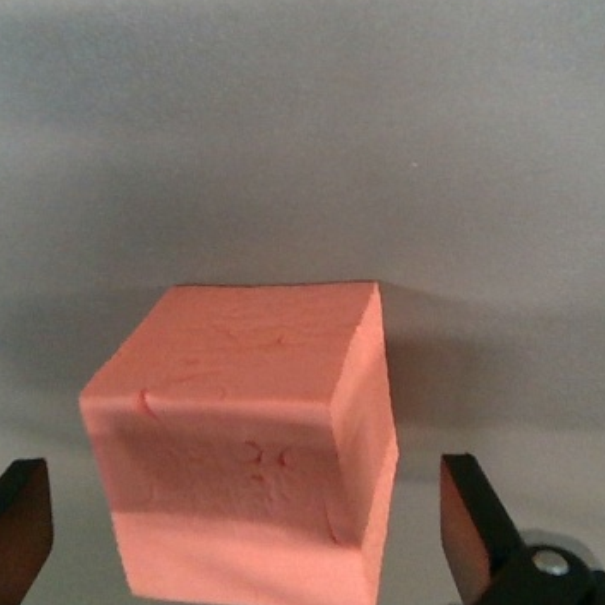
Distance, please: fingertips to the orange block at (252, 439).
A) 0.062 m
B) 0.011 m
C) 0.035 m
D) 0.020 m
C)
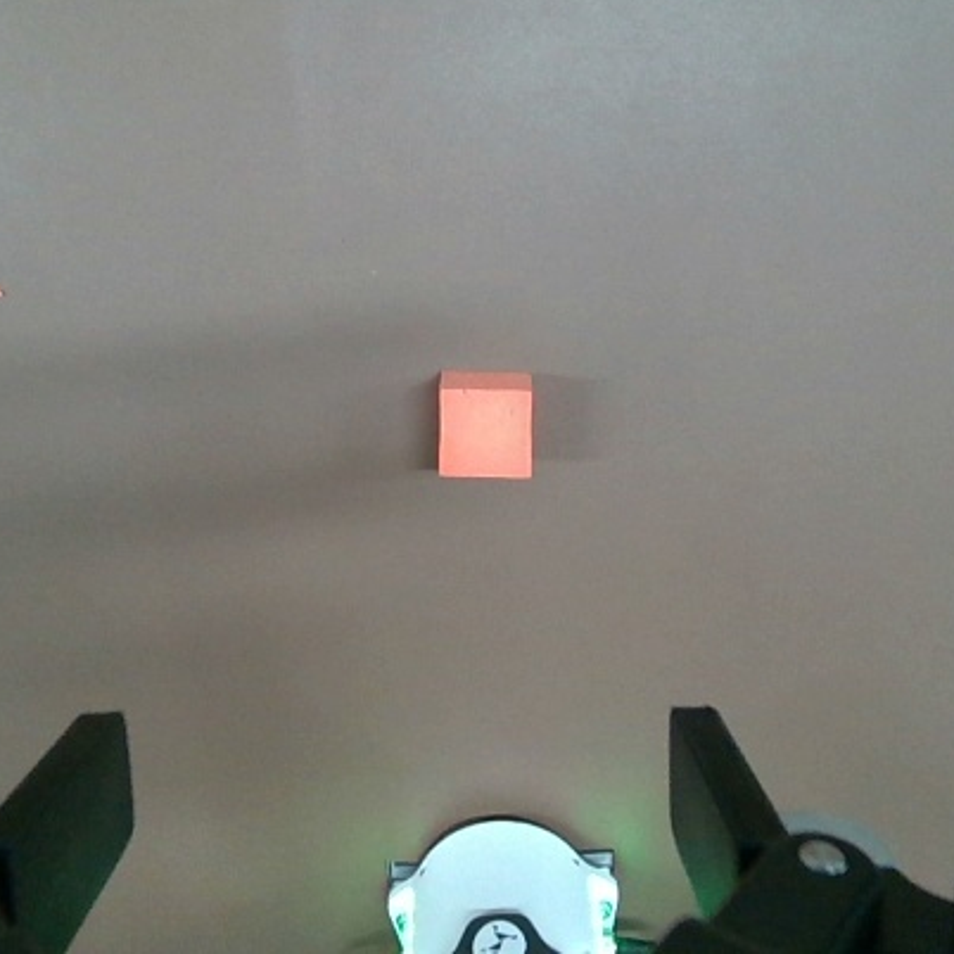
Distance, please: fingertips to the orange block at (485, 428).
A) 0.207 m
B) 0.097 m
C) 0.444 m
C)
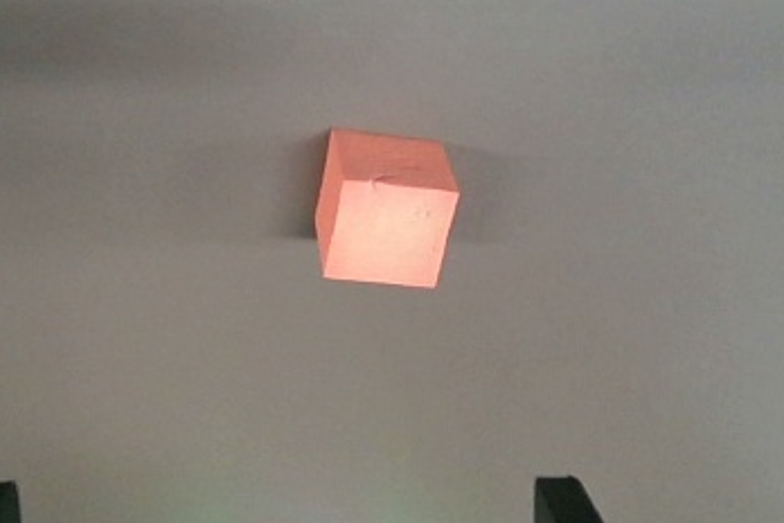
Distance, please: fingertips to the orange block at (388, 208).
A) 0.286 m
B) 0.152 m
A)
